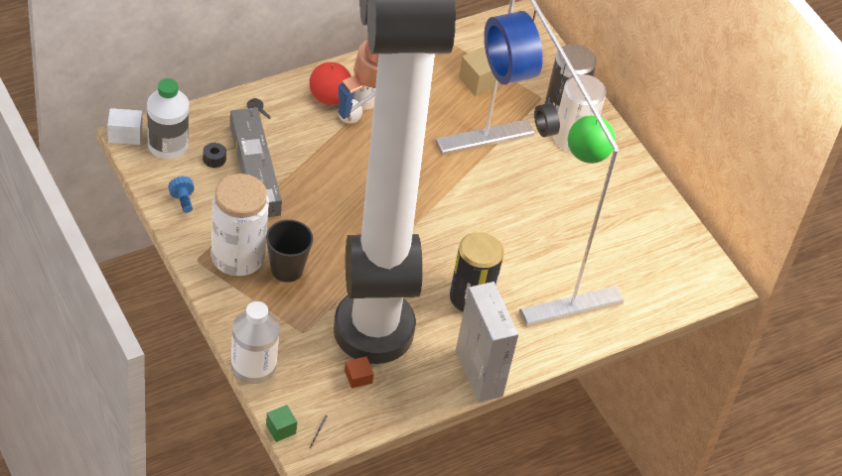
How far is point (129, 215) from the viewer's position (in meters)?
3.542

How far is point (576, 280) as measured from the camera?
9.294ft

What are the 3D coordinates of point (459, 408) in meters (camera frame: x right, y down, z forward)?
(0.055, 0.243, 2.664)

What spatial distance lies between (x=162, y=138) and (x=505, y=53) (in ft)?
1.790

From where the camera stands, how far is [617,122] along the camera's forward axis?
3.048 metres

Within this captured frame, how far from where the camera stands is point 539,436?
346.3 cm

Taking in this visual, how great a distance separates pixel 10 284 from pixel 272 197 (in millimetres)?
413

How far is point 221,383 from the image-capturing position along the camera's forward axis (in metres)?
3.462

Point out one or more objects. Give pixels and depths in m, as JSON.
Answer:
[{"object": "cup", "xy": [288, 249], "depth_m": 2.786}, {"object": "block", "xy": [124, 126], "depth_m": 2.876}]

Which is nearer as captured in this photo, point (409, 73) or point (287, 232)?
point (409, 73)

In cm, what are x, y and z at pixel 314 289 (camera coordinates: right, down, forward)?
(-15.9, 7.6, 276.9)

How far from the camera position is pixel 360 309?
8.689 ft

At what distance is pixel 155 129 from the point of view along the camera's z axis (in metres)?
2.851

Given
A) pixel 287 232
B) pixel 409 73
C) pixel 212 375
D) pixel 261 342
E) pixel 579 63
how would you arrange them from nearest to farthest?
1. pixel 409 73
2. pixel 261 342
3. pixel 287 232
4. pixel 579 63
5. pixel 212 375

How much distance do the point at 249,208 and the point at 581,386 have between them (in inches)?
43.04

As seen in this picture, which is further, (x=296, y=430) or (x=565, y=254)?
(x=565, y=254)

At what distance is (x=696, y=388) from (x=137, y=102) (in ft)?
3.610

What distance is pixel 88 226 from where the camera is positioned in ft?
11.506
